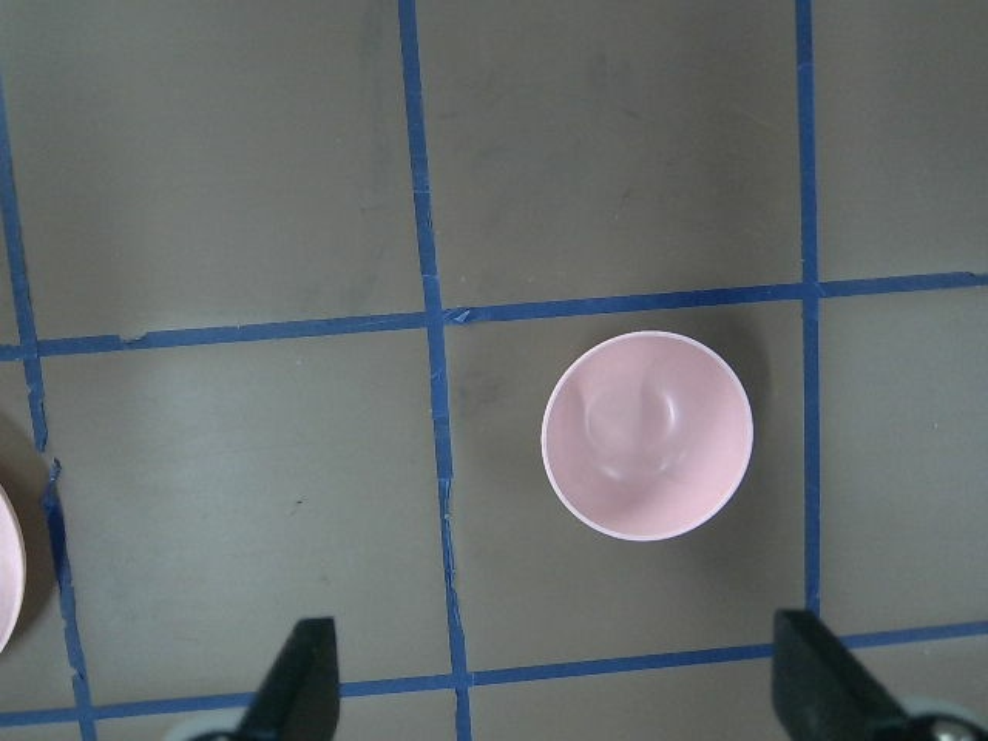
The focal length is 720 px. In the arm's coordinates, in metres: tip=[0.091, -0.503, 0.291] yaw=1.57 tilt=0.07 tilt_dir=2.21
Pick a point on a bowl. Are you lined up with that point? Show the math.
Bowl: at (646, 423)
Where the gripper would land: (495, 437)
Offset right in the picture ≈ 0.094 m
Offset up in the picture ≈ 0.006 m
Picture right, in the arm's axes = (cos(yaw), sin(yaw)) = (cos(1.57), sin(1.57)) = (0.001, 1.000)
Picture up, in the arm's axes = (-sin(yaw), cos(yaw)) = (-1.000, 0.001)
Move = offset right × picture right + offset up × picture up = 0.094 × (0.001, 1.000) + 0.006 × (-1.000, 0.001) = (-0.006, 0.094) m
New position = tip + move = (0.091, -0.503) + (-0.006, 0.094) = (0.085, -0.409) m
Length of the move = √((-0.006)² + 0.094²) = 0.094 m
Lined up (within 0.02 m)? 0.094 ≥ 0.02, so no
